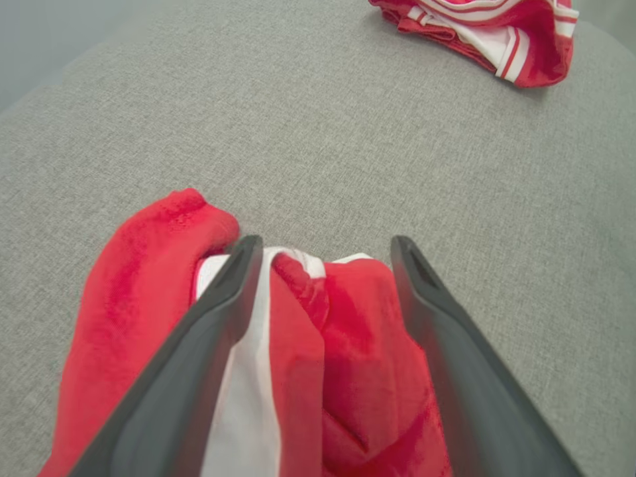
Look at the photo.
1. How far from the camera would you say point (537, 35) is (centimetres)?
24.0
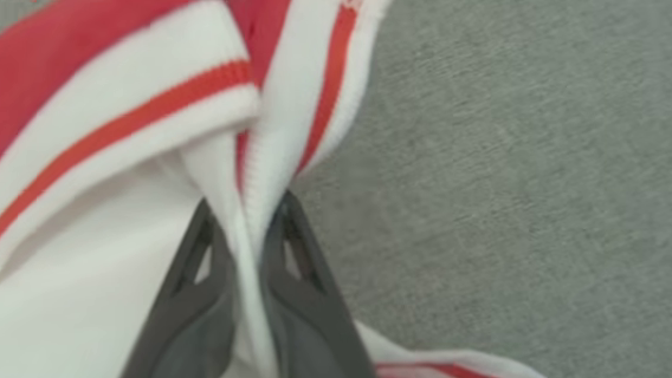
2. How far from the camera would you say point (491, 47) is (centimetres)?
20.4
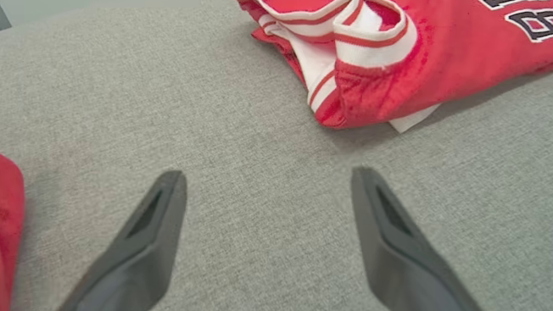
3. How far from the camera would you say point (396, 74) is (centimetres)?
22.1
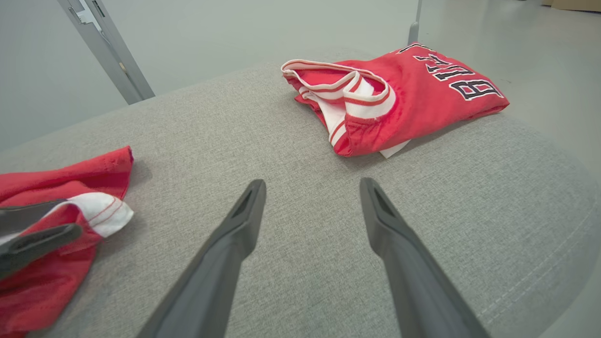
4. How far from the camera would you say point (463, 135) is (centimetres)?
22.8
